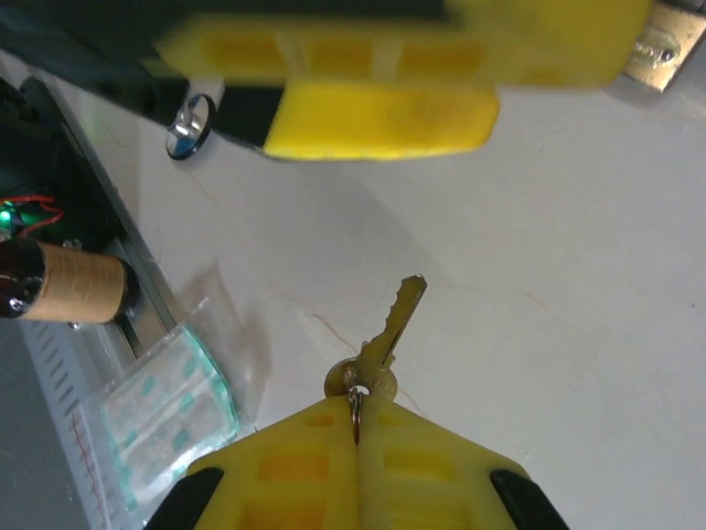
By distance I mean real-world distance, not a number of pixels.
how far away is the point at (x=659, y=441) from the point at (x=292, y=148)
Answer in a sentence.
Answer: The distance is about 15.9 cm.
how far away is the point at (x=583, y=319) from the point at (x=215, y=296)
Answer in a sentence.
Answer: The distance is about 18.7 cm.
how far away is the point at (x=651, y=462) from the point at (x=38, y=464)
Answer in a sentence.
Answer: The distance is about 35.1 cm.
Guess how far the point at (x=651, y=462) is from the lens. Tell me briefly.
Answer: Depth: 15.0 cm.
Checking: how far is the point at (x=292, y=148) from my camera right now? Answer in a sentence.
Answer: That's 11.8 cm.
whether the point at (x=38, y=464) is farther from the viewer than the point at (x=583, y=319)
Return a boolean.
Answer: True
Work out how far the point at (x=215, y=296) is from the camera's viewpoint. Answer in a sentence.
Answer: That's 24.9 cm.
